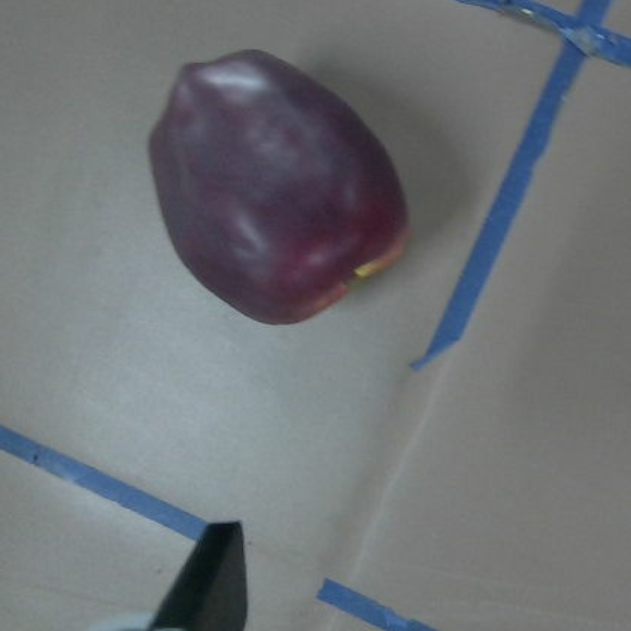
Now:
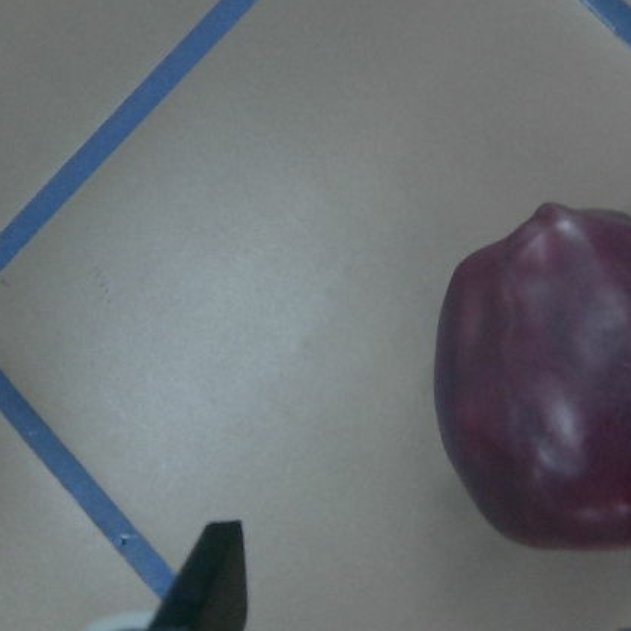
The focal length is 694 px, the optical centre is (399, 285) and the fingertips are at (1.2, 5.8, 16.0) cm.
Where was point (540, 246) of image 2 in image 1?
[189, 101]
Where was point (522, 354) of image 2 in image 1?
[200, 186]
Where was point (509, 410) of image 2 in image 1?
[206, 230]
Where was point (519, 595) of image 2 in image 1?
[323, 370]
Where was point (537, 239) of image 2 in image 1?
[186, 96]
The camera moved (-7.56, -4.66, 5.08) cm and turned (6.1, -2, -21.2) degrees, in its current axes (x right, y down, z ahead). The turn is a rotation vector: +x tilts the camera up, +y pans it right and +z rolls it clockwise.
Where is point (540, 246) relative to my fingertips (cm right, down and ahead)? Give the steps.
Same point in image 1: (189, 101)
Lens distortion: small
Without the rotation = (189, 101) rotated by (-6.1, 2, 21.2) degrees = (284, 121)
Shift in x = 284 − 540 = -256 px
Pixels from centre = 284 − 399 = -115 px
Depth = (focal length × move right − pixels from centre × move ahead) / shift = (694 × (-7.56) − (-115) × 5.08) / (-256) = (-5246.64 − (-584.2)) / (-256) = -4662.44 / (-256) = 18.2 cm
Right of the camera = (x − centre x) × depth / focal length = (540 − 399) × 18.2 / 694 = 3.7 cm
Down from the camera = (y − centre y) × depth / focal length = (246 − 285) × 18.2 / 694 = -1.0 cm
Offset = (right, down, depth) − fingertips = (3.7, -1.0, 18.2) − (1.2, 5.8, 16.0) = (2.5, -6.8, 2.2) cm
If I closed now, would that point be between the fingertips? no
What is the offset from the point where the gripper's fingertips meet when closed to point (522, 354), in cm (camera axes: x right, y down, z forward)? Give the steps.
Same point in image 1: (200, 186)
Lens distortion: small
Without the rotation = (200, 186) rotated by (-6.1, 2, 21.2) degrees = (263, 200)
Shift in x = 263 − 522 = -259 px
Pixels from centre = 263 − 399 = -136 px
Depth = (focal length × move right − pixels from centre × move ahead) / shift = (694 × (-7.56) − (-136) × 5.08) / (-259) = (-5246.64 − (-690.88)) / (-259) = -4555.76 / (-259) = 17.6 cm
Right of the camera = (x − centre x) × depth / focal length = (522 − 399) × 17.6 / 694 = 3.1 cm
Down from the camera = (y − centre y) × depth / focal length = (354 − 285) × 17.6 / 694 = 1.7 cm
Offset = (right, down, depth) − fingertips = (3.1, 1.7, 17.6) − (1.2, 5.8, 16.0) = (1.9, -4.1, 1.6) cm
If I closed now, would that point be between the fingertips? no
